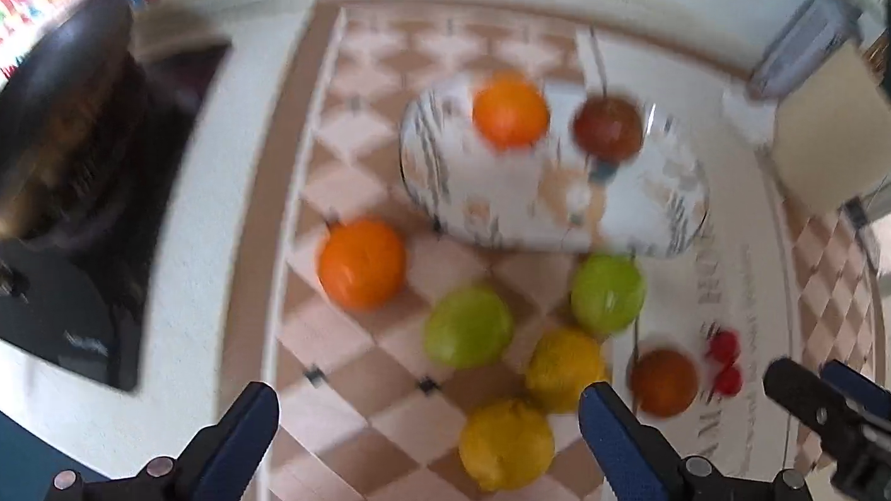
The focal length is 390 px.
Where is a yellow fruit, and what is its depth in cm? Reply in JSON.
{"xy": [506, 442], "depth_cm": 21.0}
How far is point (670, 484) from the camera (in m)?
0.061
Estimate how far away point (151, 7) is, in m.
0.336
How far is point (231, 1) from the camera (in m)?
0.356
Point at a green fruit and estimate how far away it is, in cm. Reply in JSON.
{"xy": [467, 330], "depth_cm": 23.5}
